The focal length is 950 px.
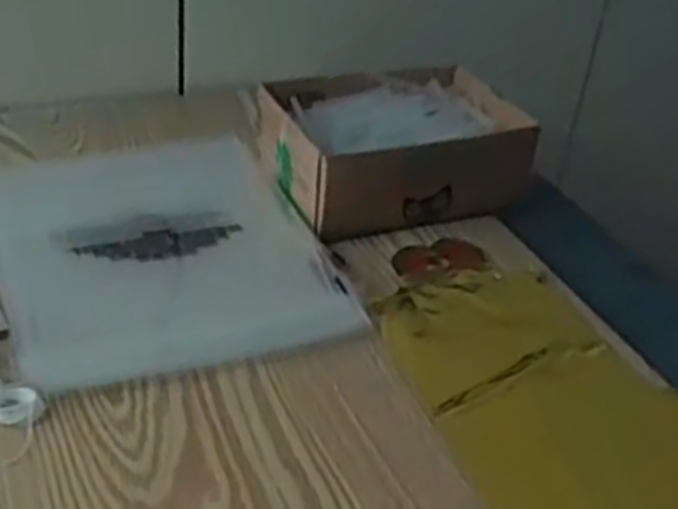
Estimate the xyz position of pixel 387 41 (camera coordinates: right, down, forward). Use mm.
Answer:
(61, -265, 1183)

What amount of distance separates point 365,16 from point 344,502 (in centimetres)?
80.4

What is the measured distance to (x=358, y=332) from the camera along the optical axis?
1.978 feet

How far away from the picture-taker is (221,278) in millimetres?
630

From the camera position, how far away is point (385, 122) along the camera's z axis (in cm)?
72.5

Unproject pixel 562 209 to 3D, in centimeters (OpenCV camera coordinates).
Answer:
(19.8, -4.0, 84.1)

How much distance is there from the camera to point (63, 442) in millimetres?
511

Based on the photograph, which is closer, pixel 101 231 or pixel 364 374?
pixel 364 374

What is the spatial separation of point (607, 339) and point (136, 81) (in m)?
0.47

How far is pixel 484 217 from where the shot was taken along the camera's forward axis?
74.6 centimetres

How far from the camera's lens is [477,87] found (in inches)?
31.79

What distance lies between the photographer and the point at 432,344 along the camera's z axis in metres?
0.61

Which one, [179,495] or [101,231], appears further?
[101,231]

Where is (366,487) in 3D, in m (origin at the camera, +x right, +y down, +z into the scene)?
(0.015, 0.124, 0.506)

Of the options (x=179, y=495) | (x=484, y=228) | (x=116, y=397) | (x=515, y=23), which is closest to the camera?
(x=179, y=495)

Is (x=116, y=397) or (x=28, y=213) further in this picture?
(x=28, y=213)

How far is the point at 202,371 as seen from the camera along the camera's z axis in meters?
0.57

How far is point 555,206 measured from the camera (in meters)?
0.84

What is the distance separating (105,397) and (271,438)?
99mm

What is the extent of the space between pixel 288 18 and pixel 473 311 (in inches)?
26.48

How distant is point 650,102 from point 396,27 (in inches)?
17.35

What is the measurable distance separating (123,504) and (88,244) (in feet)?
0.72

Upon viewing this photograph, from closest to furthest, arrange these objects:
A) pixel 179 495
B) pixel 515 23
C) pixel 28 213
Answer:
pixel 179 495
pixel 28 213
pixel 515 23
